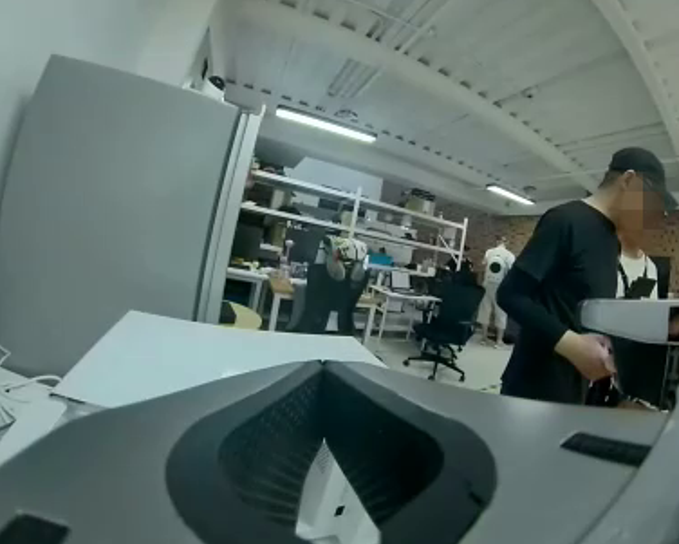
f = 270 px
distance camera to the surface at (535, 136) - 262 cm.
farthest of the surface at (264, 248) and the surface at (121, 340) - The surface at (264, 248).
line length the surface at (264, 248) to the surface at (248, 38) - 231 cm.
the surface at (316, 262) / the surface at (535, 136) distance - 298 cm.
